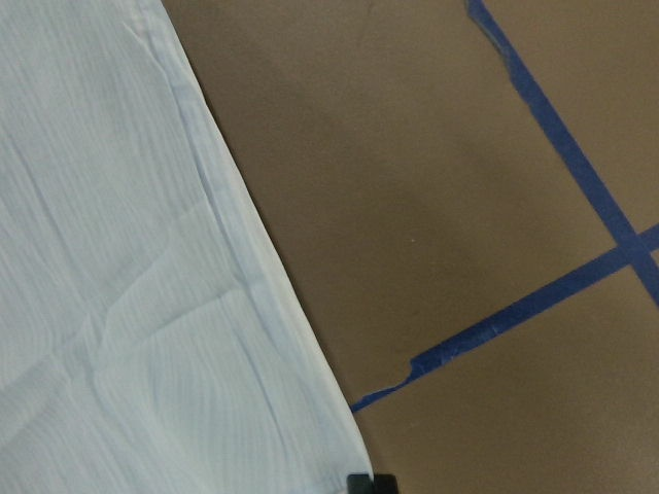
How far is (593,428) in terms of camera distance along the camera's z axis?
0.223m

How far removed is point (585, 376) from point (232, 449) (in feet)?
0.579

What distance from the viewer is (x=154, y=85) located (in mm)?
271

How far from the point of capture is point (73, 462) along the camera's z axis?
263 millimetres

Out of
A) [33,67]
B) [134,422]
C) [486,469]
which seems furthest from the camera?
[33,67]

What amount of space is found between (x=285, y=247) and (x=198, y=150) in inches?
2.92

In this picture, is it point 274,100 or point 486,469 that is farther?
point 274,100

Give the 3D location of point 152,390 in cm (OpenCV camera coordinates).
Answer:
(-9.7, 7.9, 25.9)

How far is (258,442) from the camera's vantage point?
0.237 meters

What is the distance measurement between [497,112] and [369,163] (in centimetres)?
6.9

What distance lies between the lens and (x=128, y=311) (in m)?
0.265

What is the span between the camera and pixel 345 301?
0.247 metres

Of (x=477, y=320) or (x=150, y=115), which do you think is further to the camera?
(x=150, y=115)

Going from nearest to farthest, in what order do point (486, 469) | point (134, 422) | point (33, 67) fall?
point (486, 469) → point (134, 422) → point (33, 67)

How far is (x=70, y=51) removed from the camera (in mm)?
278

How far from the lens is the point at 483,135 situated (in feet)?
0.789

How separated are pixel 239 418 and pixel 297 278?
0.076m

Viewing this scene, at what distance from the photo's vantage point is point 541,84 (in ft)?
0.778

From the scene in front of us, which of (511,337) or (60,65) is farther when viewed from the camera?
(60,65)

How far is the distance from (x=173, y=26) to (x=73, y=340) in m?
0.188

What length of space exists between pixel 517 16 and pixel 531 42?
0.015 meters

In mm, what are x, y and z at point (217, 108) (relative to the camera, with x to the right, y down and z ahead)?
(-63, -76, 266)

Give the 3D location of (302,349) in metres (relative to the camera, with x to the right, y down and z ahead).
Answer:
(-0.014, 0.051, 0.235)
